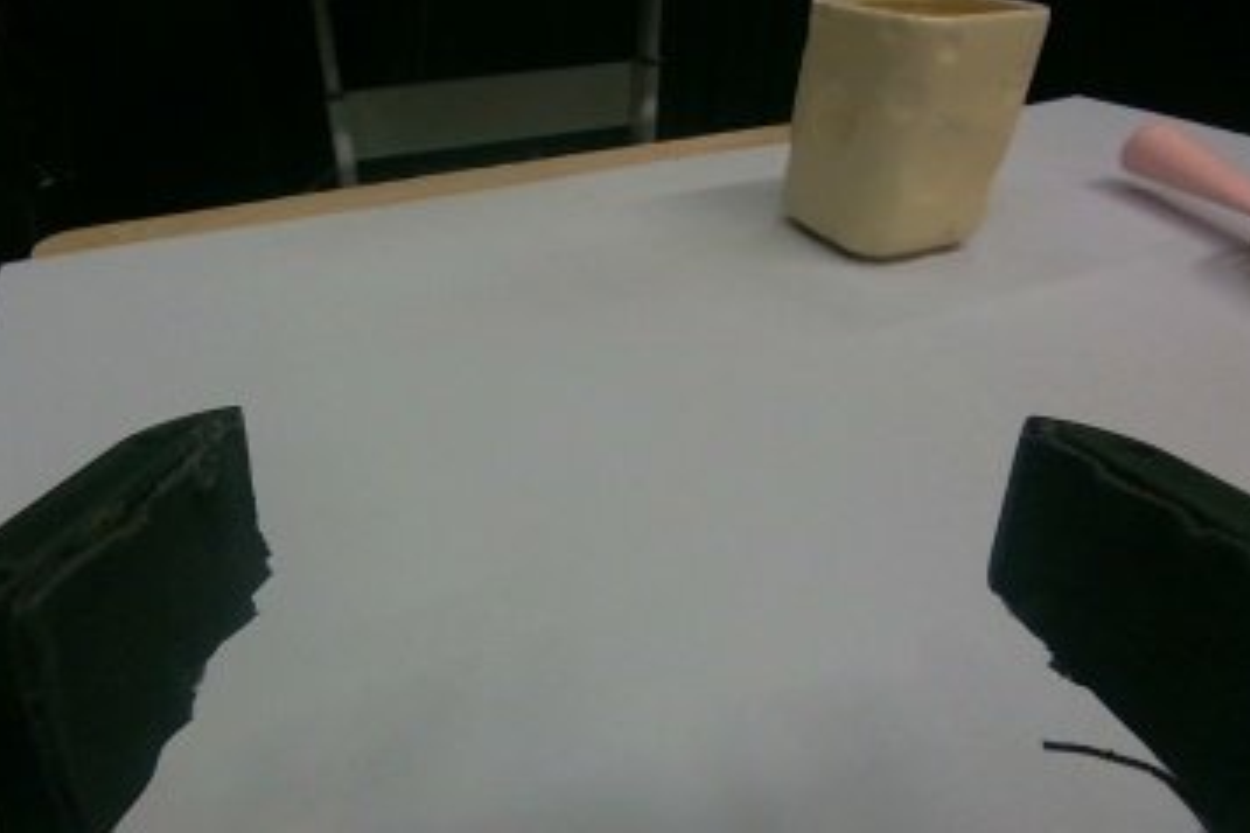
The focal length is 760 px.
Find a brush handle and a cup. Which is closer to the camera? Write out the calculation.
Brush handle: at (1202, 166), depth ≈ 40.2 cm
Cup: at (912, 117), depth ≈ 33.2 cm
Compare the depths: 33.2 < 40.2
Answer: cup
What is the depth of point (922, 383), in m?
0.292
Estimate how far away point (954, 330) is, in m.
0.324
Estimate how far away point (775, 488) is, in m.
0.244
